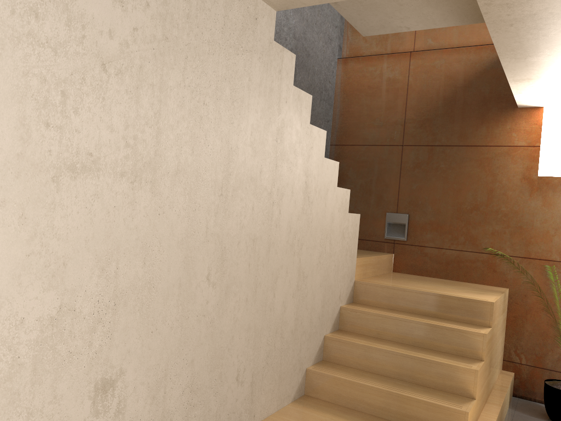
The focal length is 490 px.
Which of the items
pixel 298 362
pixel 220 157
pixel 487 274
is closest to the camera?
pixel 220 157

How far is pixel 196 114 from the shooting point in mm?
2167

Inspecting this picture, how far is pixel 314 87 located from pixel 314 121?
0.33 meters

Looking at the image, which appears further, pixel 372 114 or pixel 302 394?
pixel 372 114

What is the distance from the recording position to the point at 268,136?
2687mm

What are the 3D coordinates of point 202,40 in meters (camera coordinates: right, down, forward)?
(-0.35, -0.75, 2.16)

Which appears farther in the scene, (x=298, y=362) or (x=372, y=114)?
(x=372, y=114)

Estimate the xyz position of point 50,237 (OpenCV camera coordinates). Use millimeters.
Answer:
(-756, 89, 1598)

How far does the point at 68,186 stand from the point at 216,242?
2.80 feet

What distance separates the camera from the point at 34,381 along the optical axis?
1587mm

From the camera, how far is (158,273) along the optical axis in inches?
80.0

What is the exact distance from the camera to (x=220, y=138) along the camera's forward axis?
2.32 metres

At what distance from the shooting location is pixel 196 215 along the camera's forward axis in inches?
87.2

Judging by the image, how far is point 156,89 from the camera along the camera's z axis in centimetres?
195

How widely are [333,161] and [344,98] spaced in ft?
6.34

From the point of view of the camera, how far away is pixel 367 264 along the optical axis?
4188mm

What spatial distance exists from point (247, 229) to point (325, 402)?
4.61ft

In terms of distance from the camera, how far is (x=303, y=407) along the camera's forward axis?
3.10 meters

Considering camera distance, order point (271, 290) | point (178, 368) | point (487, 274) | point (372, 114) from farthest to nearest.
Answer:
point (372, 114), point (487, 274), point (271, 290), point (178, 368)

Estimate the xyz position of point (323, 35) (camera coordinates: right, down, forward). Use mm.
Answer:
(433, -1764, 4897)

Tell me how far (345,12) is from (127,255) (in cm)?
234

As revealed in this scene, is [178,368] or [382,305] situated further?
[382,305]

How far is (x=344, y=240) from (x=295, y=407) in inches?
49.3
